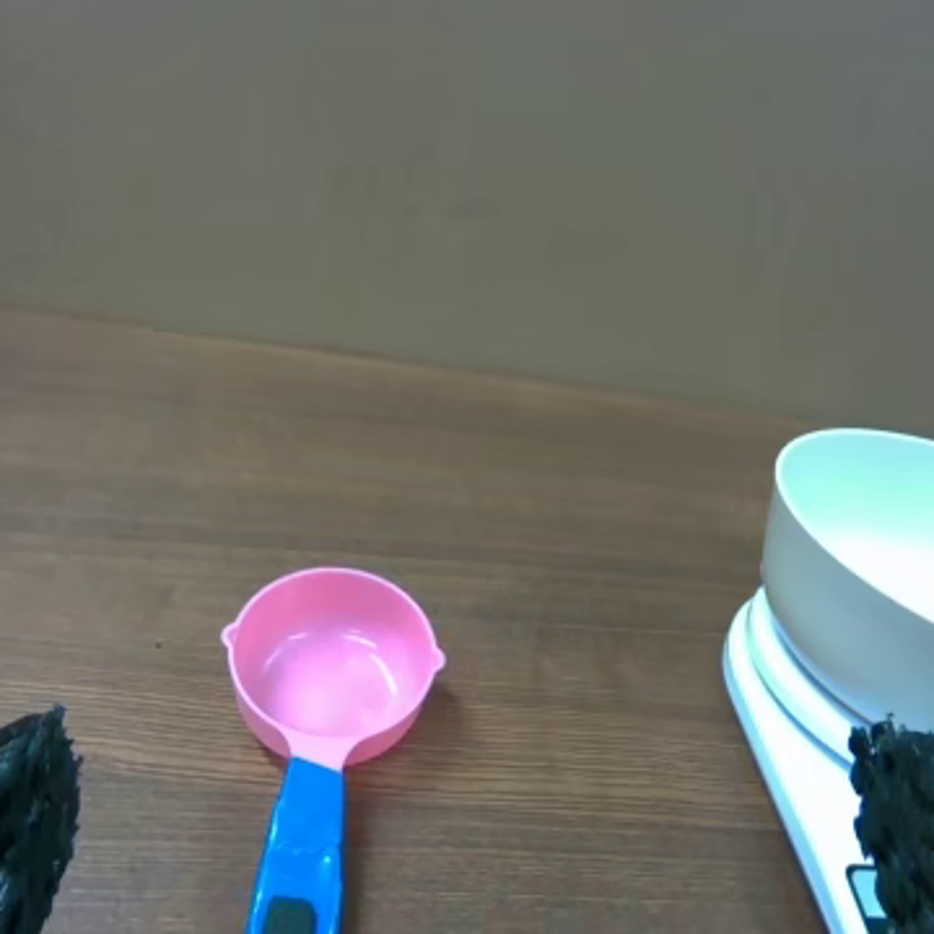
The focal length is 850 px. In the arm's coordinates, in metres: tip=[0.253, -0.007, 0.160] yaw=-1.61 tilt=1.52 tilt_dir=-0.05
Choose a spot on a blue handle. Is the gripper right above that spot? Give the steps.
Blue handle: pixel (297, 883)
Spot straight below the gripper: below the image
Offset right in the image ≈ -0.029 m
Offset up in the image ≈ 0.084 m
Image right, in the arm's axes = (cos(yaw), sin(yaw)) = (cos(-1.61), sin(-1.61)) = (-0.039, -0.999)
Image up, in the arm's axes = (-sin(yaw), cos(yaw)) = (0.999, -0.039)
Move = offset right × image right + offset up × image up = -0.029 × (-0.039, -0.999) + 0.084 × (0.999, -0.039) = (0.085, 0.026) m
Goal = tip + move = (0.253, -0.007) + (0.085, 0.026) = (0.338, 0.019) m
Length of the move = √(0.085² + 0.026²) = 0.089 m
Lined up (within 0.02 m)? 0.089 ≥ 0.02, so no
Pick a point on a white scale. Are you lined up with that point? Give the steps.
White scale: pixel (800, 725)
Spot straight below the gripper: below the image
Offset right in the image ≈ 0.148 m
Offset up in the image ≈ 0.168 m
Image right, in the arm's axes = (cos(yaw), sin(yaw)) = (cos(-1.61), sin(-1.61)) = (-0.039, -0.999)
Image up, in the arm's axes = (-sin(yaw), cos(yaw)) = (0.999, -0.039)
Move = offset right × image right + offset up × image up = 0.148 × (-0.039, -0.999) + 0.168 × (0.999, -0.039) = (0.162, -0.154) m
Goal = tip + move = (0.253, -0.007) + (0.162, -0.154) = (0.415, -0.161) m
Length of the move = √(0.162² + (-0.154)²) = 0.224 m
Lined up (within 0.02 m)? 0.224 ≥ 0.02, so no
